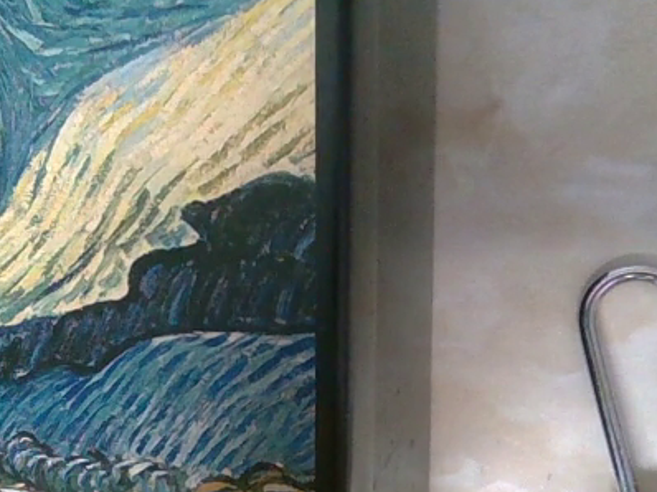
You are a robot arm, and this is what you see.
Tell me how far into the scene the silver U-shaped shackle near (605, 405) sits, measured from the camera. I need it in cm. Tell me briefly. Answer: 15.2cm, roughly.
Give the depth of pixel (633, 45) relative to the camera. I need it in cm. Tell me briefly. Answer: Somewhere near 15.1cm.
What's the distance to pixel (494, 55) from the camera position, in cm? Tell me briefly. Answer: About 16.0cm from the camera.
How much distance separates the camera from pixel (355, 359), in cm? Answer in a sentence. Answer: It's roughly 8.7cm from the lens.
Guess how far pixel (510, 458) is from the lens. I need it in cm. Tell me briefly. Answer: Maybe 15.9cm.
